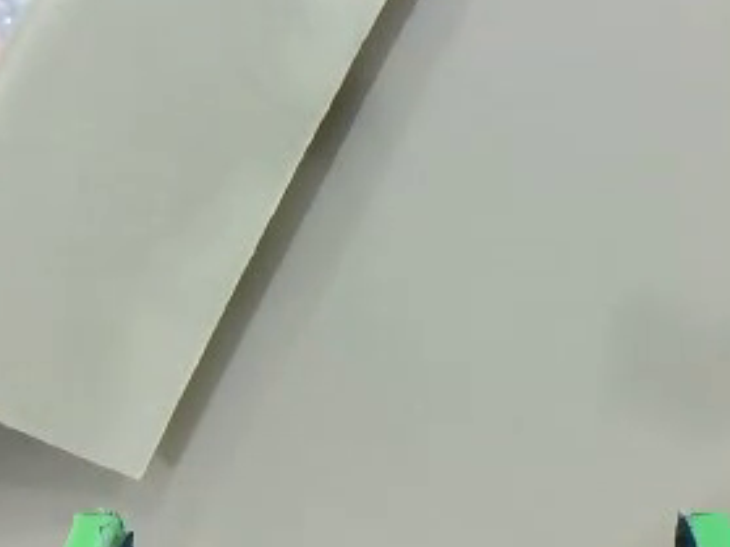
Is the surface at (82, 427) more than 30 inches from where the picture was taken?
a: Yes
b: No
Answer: b
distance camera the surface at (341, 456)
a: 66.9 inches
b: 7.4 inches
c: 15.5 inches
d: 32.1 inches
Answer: c
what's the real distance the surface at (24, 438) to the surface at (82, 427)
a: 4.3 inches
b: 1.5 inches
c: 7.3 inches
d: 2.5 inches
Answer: d
